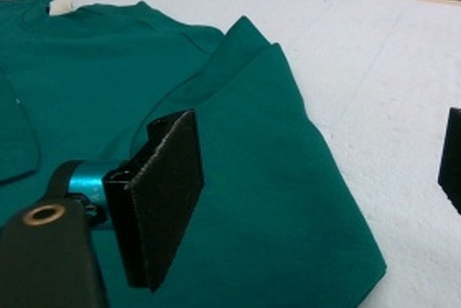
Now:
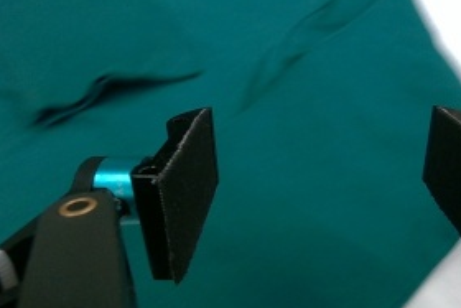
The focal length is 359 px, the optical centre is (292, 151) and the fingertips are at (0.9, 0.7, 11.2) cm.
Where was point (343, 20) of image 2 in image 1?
[211, 90]
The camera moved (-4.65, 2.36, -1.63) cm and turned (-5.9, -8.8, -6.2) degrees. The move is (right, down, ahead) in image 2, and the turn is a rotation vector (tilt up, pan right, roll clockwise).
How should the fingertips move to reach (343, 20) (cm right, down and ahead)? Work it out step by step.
Same point in image 1: (211, 90)
Lens distortion: small
With the camera's turn undone = (211, 90) rotated by (5.9, 8.8, 6.2) degrees = (275, 47)
Disparity in x = 275 - 343 = -68 px
Pixels from centre = 275 - 292 = -17 px
Depth = (focal length · move right - pixels from centre · move ahead) / disparity = (359 · (-4.65) - (-17) · (-1.63)) / (-68) = (-1669.35 - 27.71) / (-68) = -1697.06 / (-68) = 25.0 cm
Right of the camera = (x - centre x) · depth / focal length = (343 - 292) · 25.0 / 359 = 3.6 cm
Down from the camera = (y - centre y) · depth / focal length = (20 - 151) · 25.0 / 359 = -9.1 cm
Offset = (right, down, depth) - fingertips = (3.6, -9.1, 25.0) - (0.9, 0.7, 11.2) = (2.7, -9.8, 13.8) cm
Between the fingers? no
